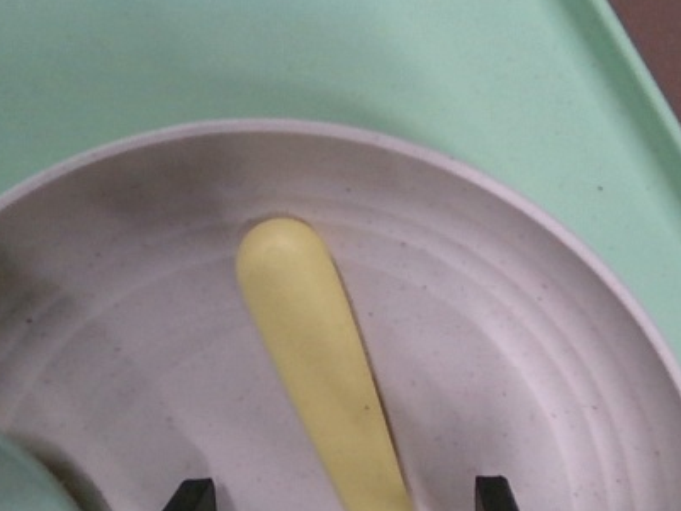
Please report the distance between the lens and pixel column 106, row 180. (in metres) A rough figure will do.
I'd estimate 0.14 metres.

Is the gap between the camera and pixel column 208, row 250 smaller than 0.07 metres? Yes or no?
no

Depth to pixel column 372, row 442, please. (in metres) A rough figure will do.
Depth: 0.15 metres.

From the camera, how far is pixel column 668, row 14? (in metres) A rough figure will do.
Roughly 0.16 metres from the viewpoint.

